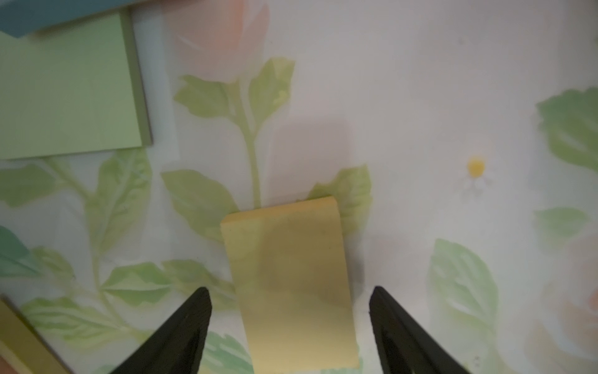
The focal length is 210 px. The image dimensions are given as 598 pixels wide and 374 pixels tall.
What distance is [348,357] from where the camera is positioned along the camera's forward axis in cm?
10.0

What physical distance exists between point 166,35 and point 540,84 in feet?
0.531

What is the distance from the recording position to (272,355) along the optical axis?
10.1cm

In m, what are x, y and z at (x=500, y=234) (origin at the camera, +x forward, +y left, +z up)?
(0.099, -0.098, -0.024)

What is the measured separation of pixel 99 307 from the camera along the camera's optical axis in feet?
0.379

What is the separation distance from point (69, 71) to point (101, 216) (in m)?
0.065

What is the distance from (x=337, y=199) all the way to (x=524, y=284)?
10.0 cm

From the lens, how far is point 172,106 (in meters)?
0.097

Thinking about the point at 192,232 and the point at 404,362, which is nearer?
the point at 404,362

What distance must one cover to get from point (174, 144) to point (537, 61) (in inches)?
6.35

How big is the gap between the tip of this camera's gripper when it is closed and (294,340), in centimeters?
2.0

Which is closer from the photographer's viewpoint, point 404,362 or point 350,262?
point 404,362

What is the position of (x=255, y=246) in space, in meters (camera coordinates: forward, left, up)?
(0.093, 0.016, -0.027)

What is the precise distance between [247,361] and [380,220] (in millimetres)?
103

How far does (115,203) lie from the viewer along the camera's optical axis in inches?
4.15

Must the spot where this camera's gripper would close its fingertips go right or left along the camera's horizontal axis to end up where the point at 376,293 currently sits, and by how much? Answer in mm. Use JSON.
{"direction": "right", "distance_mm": 36}

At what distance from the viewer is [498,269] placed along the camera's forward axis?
0.102 m

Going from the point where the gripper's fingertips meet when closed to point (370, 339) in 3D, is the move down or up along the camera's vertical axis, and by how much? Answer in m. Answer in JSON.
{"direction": "down", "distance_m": 0.028}

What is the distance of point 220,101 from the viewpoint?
0.095 metres

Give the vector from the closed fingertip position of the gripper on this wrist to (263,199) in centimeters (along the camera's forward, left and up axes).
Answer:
(0.6, 1.4, 4.2)

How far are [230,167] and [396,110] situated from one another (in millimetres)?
79

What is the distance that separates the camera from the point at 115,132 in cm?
9.4

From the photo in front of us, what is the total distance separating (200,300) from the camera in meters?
0.087

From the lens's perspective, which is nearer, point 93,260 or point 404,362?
point 404,362

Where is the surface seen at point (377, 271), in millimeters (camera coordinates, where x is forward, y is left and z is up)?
(104, -42, -42)
